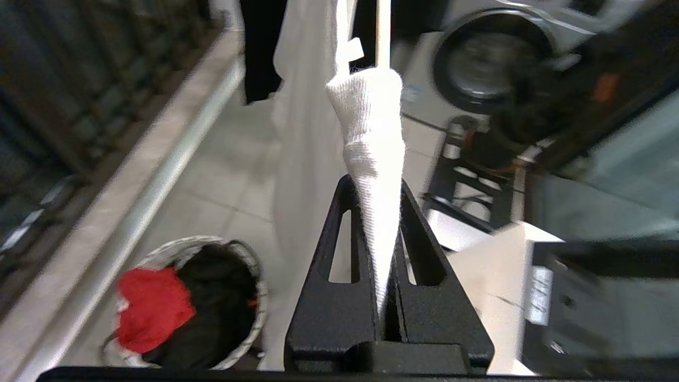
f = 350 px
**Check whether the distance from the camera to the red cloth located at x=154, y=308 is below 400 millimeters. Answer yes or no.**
no

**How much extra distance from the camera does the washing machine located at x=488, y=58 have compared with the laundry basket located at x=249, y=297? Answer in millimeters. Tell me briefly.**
Close to 513 millimeters.

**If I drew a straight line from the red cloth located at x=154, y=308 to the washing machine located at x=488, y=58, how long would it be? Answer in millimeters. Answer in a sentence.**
I'd say 1542 millimeters.

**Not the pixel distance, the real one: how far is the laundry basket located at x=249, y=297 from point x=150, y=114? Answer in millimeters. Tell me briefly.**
Best guess: 681 millimeters.

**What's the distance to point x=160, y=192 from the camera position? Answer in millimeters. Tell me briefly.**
Somewhere near 1240 millimeters.

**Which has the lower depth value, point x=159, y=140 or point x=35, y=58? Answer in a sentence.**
I'd say point x=35, y=58.

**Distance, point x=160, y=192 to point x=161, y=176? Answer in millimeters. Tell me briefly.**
Estimated: 79 millimeters.

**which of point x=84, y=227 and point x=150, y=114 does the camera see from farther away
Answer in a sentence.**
The farther one is point x=150, y=114.

